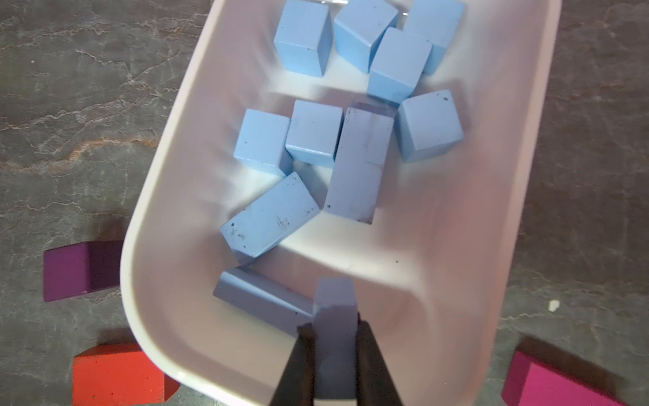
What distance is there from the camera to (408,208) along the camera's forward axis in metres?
0.174

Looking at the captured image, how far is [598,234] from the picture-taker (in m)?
0.163

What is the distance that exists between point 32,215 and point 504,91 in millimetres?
331

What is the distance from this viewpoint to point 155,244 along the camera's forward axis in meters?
0.131

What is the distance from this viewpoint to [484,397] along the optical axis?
6.29 inches

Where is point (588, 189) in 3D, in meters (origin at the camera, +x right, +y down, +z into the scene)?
(0.173, -0.008, 0.166)

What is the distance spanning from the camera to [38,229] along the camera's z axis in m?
0.200

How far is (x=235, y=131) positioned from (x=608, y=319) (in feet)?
0.835

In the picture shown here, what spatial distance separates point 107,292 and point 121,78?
0.154 metres

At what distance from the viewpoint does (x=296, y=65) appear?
18.1 cm

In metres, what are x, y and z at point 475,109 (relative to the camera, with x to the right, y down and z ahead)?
(0.095, -0.055, 0.159)

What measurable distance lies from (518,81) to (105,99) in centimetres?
28.4

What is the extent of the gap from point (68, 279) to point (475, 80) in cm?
28.1

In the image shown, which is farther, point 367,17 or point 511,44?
point 367,17

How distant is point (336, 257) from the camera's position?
0.175 meters

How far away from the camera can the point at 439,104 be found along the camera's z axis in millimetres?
149

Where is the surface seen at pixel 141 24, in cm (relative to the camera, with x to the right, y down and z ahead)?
(-15.1, -13.8, 21.3)

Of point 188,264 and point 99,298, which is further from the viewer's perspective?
point 99,298

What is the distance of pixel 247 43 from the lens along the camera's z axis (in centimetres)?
15.2

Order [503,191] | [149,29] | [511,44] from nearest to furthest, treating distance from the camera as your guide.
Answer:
[503,191], [511,44], [149,29]

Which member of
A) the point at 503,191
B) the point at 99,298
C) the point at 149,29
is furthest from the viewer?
the point at 149,29

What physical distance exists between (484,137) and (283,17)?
14.1 cm
